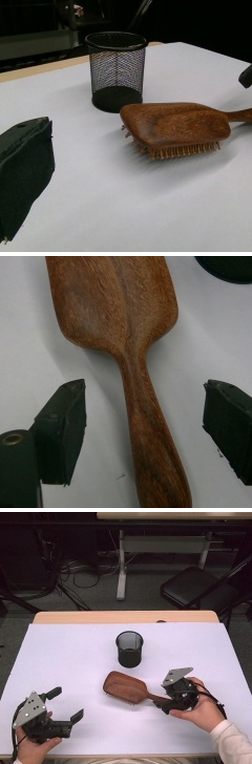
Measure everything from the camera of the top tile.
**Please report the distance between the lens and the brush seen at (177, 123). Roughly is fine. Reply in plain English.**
The scene depth at the brush seen at (177, 123) is 246 mm.

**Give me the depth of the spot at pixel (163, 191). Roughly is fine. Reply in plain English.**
Along the camera's viewing axis, the spot at pixel (163, 191) is 232 mm out.

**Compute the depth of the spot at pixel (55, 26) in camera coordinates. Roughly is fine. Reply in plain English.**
The image puts the spot at pixel (55, 26) at a depth of 1887 mm.

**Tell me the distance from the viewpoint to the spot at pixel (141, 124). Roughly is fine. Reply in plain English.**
From where the picture was taken, the spot at pixel (141, 124) is about 238 mm away.

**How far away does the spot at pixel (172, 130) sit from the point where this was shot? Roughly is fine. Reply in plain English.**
Measured from the camera, the spot at pixel (172, 130) is 237 mm away.

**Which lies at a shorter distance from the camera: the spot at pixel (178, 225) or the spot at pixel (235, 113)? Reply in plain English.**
Depth-wise, of the spot at pixel (178, 225) and the spot at pixel (235, 113), the nearer is the spot at pixel (178, 225).

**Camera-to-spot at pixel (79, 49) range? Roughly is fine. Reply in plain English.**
The camera sees the spot at pixel (79, 49) at a depth of 1252 mm.

